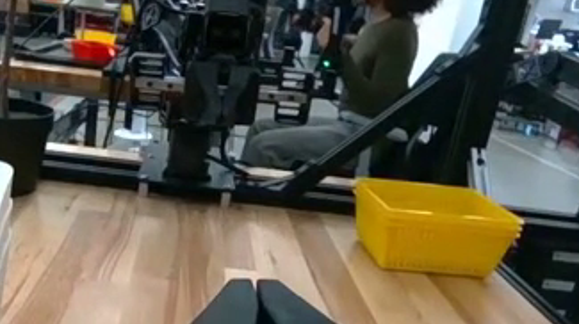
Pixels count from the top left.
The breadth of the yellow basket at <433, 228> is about 17.2 cm.
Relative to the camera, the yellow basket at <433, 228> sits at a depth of 61.9 cm.
